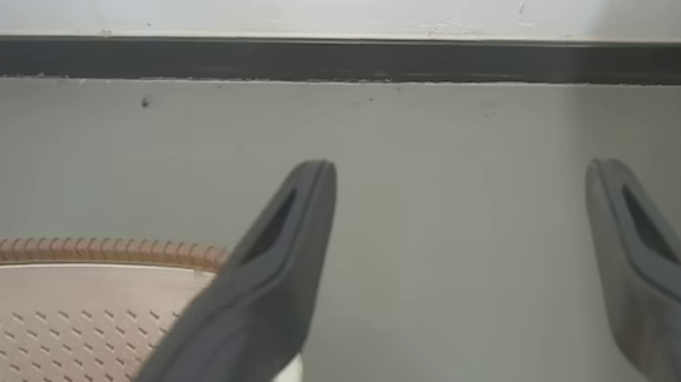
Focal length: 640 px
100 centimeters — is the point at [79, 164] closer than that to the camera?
yes

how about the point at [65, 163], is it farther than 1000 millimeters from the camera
no

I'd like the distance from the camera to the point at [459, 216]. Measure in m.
0.485 meters

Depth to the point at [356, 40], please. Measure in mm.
570 millimeters

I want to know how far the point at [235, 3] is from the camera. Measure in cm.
57.3 centimeters

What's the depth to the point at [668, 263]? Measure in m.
0.077 meters

